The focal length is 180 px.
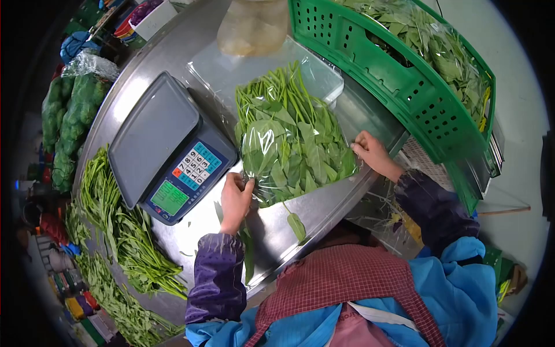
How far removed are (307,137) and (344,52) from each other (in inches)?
10.45

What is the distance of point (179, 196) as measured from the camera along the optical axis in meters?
0.422

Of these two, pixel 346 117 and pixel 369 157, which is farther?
pixel 346 117

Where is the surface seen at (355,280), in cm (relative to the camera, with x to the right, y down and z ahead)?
(10.0, 14.2, 20.2)

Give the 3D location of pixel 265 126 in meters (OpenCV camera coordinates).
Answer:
(-0.040, -0.116, 0.396)

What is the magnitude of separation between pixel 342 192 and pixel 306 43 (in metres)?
0.466

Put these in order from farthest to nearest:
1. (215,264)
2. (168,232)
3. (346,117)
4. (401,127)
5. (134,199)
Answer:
(346,117), (168,232), (401,127), (134,199), (215,264)

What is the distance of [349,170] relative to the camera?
1.337 ft

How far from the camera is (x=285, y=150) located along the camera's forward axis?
0.405m

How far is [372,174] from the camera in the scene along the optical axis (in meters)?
0.424

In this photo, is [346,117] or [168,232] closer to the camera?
[168,232]

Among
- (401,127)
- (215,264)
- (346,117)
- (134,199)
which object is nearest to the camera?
(215,264)

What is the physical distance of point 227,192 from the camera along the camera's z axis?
1.255 ft

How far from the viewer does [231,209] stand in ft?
1.189

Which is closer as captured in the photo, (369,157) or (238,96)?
(369,157)

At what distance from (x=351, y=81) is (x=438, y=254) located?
0.500 m

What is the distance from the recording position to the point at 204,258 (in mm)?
298

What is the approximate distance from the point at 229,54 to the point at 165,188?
45.4cm

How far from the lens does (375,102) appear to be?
17.14 inches

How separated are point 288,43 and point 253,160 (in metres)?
0.403

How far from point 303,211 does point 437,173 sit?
0.891 meters

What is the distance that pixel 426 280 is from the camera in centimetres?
16.0

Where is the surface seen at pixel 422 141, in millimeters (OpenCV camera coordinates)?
(387, -99, 377)
